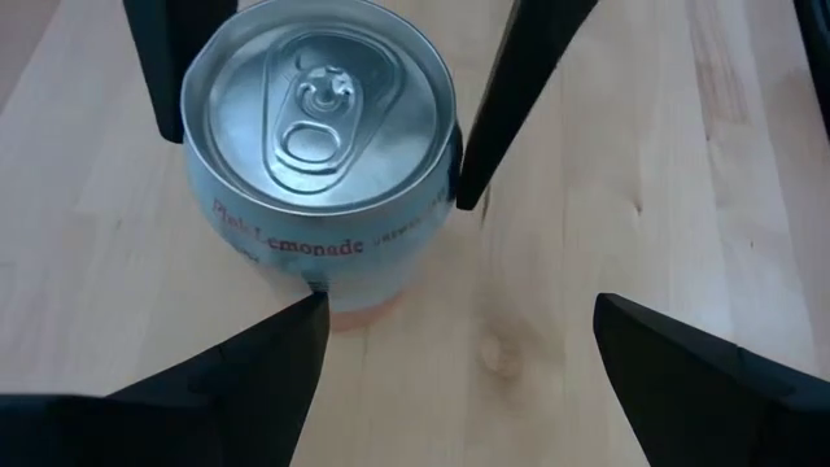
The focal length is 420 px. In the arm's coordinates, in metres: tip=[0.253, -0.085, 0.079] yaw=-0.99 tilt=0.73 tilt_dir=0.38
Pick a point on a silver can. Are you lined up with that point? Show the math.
Silver can: pixel (324, 138)
Where the gripper would land if lowered straight down: (408, 349)
Error right in the picture ≈ -0.035 m
Error up in the picture ≈ 0.028 m
Picture right, in the arm's axes = (cos(yaw), sin(yaw)) = (cos(-0.99), sin(-0.99)) = (0.549, -0.836)
Picture up, in the arm's axes = (-sin(yaw), cos(yaw)) = (0.836, 0.549)
Move = error right · picture right + error up · picture up = -0.035 · (0.549, -0.836) + 0.028 · (0.836, 0.549) = (0.004, 0.045) m
Target = tip + move = (0.253, -0.085) + (0.004, 0.045) = (0.257, -0.040) m
Distance to move = √(0.004² + 0.045²) = 0.045 m
Lined up (within 0.02 m)? 0.045 ≥ 0.02, so no
